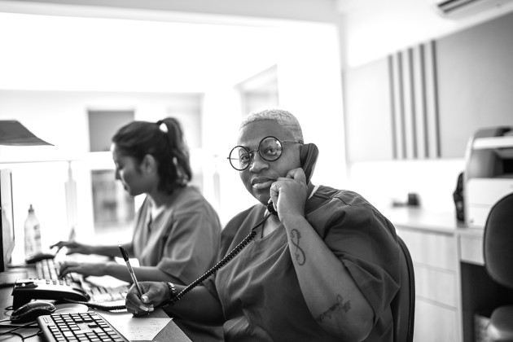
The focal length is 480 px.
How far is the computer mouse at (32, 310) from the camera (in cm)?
128.2
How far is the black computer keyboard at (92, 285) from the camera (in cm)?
173.7
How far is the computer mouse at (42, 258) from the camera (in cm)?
225.0
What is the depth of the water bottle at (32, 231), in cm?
241.8
